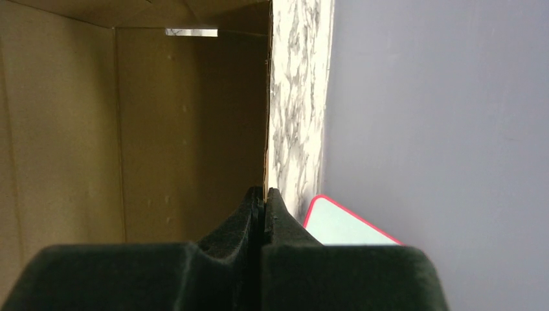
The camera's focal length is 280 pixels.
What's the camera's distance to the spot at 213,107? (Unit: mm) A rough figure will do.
Roughly 180 millimetres from the viewpoint.

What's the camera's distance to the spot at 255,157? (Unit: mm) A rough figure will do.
Roughly 176 millimetres from the viewpoint.

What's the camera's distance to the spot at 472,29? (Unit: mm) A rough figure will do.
Roughly 464 millimetres from the viewpoint.

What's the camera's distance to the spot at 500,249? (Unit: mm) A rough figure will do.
Roughly 526 millimetres from the viewpoint.

